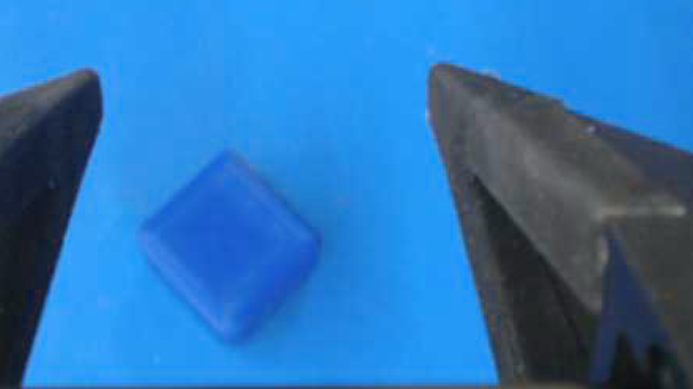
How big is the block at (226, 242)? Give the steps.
Actual size ≈ 4.2 cm
Endpoints: (178, 192), (284, 302)
Size in pixels = sqrt((284 - 178)^2 + (302 - 192)^2) = 153 px
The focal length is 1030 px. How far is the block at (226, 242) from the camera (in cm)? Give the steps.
Distance = focal length * actual size / size in pixels = 1030 * 4.2 / 153 = 28.3 cm
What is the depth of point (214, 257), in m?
0.28
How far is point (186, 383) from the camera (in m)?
0.30
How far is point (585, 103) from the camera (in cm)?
34.0
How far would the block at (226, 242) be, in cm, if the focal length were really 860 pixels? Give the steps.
Distance = focal length * actual size / size in pixels = 860 * 4.2 / 153 = 23.6 cm
